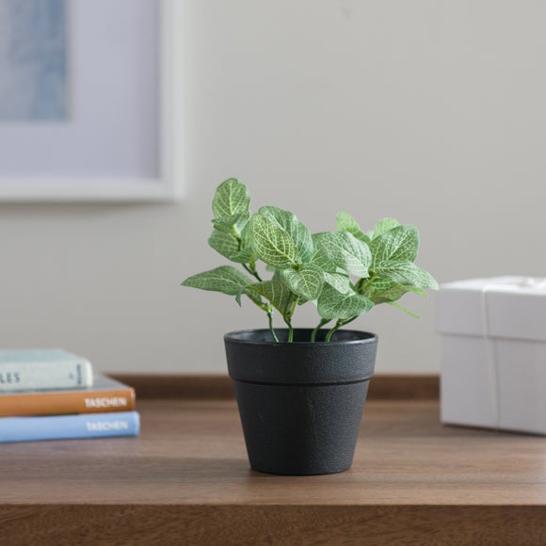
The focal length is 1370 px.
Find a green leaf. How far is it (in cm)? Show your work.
Position in the image: (219, 281)
Endpoints: (182, 283), (251, 281)
Size in the image = √((251 − 182)² + (283 − 281)²) = 69 px
Physical size ≈ 4.8 cm
Distance = focal length × physical size / size in the image = 1370 × 4.8 / 69 = 95.3 cm
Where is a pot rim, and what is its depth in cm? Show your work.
Position in the image: (361, 339)
Endpoints: (224, 337), (378, 337)
Size in the image = 378 − 224 = 154 px
Physical size ≈ 10.8 cm
Distance = focal length × physical size / size in the image = 1370 × 10.8 / 154 = 96.1 cm
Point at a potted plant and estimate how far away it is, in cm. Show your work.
Position in the image: (318, 359)
Endpoints: (301, 474), (304, 226)
Size in the image = √((304 − 301)² + (474 − 226)²) = 248 px
Physical size ≈ 16.8 cm
Distance = focal length × physical size / size in the image = 1370 × 16.8 / 248 = 92.8 cm
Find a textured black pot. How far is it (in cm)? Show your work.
Position in the image: (301, 396)
Endpoints: (297, 330), (303, 473)
Size in the image = √((303 − 297)² + (473 − 330)²) = 143 px
Physical size ≈ 9.7 cm
Distance = focal length × physical size / size in the image = 1370 × 9.7 / 143 = 92.9 cm
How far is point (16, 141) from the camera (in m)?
1.298
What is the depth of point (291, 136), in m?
1.304
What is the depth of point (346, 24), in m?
1.297
